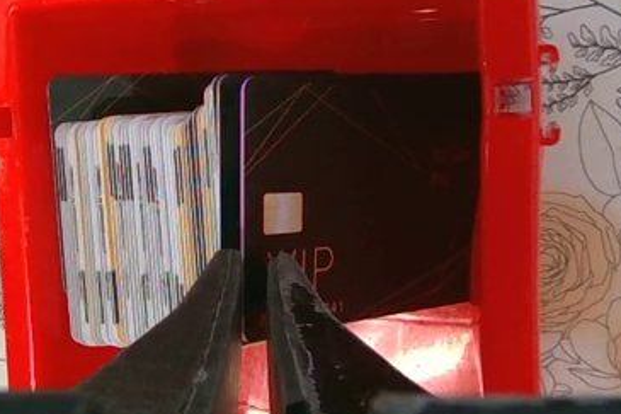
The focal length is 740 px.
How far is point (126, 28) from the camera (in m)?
0.171
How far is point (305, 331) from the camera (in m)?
0.099
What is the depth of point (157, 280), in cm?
16.7
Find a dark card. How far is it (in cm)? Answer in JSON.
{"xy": [354, 159], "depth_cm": 15.4}
